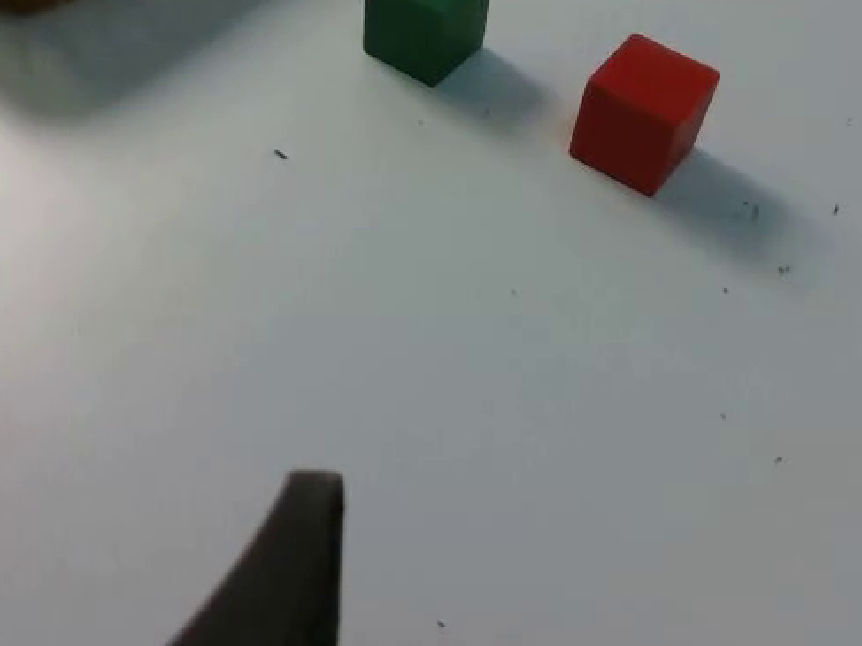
- the red cube measured width: 62 millimeters.
- distance from camera to the red cube: 516 millimeters.
